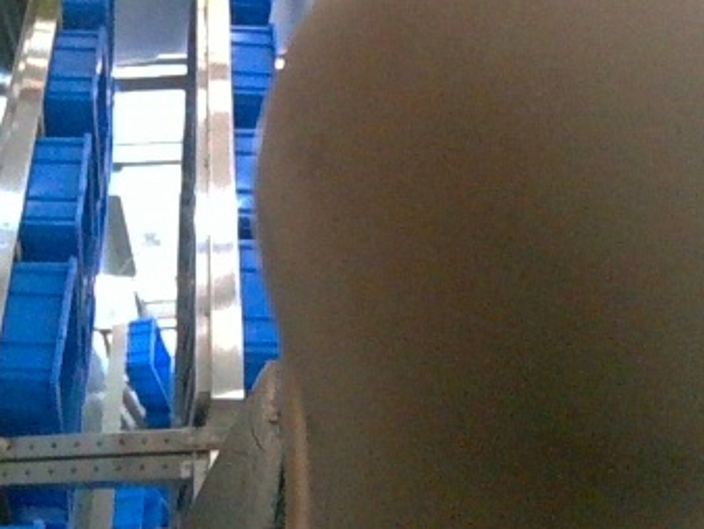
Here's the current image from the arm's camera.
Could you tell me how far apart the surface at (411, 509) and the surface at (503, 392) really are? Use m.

0.013 m.

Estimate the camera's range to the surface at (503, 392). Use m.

0.058 m.

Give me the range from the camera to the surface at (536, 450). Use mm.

58 mm.

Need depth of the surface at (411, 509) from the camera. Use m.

0.064 m.

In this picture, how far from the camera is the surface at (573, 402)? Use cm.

5.7 cm.

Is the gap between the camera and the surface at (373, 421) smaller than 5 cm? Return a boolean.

False

